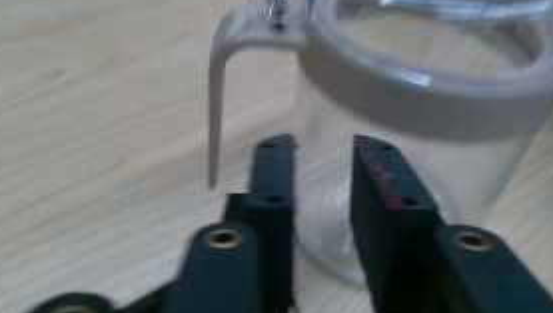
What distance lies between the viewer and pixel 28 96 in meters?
0.240

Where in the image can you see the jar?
[446, 58]

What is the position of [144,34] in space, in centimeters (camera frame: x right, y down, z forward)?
(-9.0, -8.3, 29.5)

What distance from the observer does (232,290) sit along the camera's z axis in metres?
0.061

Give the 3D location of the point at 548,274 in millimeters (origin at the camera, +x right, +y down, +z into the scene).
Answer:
(109, 47, 172)

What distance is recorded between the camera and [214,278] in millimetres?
63

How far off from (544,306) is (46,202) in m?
0.188

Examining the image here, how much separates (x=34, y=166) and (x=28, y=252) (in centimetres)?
4.9

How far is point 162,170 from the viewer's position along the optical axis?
0.204 m

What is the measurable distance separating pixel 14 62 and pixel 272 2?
0.216 m

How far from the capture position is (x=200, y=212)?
0.187 m

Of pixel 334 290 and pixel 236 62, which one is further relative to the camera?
pixel 236 62

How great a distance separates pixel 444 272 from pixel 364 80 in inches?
2.10

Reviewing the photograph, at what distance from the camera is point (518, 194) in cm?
20.3

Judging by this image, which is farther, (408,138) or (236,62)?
(236,62)

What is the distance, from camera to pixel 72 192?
7.56 inches

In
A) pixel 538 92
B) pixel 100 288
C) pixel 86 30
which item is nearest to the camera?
pixel 538 92

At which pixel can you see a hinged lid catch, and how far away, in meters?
(278, 4), 0.117 meters

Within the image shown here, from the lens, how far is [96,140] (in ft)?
0.713
